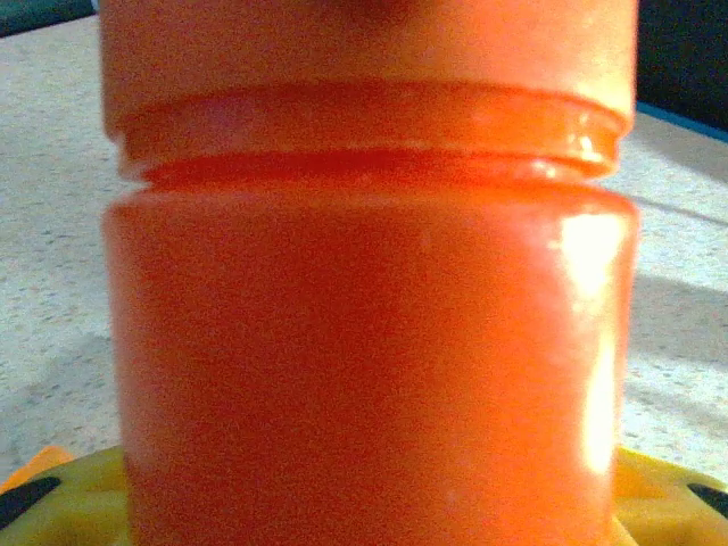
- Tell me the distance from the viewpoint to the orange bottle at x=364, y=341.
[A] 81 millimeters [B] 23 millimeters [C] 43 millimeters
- C
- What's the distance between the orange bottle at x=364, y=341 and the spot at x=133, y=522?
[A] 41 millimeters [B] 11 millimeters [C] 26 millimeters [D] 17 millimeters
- A
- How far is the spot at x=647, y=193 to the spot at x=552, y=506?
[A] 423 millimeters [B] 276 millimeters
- A
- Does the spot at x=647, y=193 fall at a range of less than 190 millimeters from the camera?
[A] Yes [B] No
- B
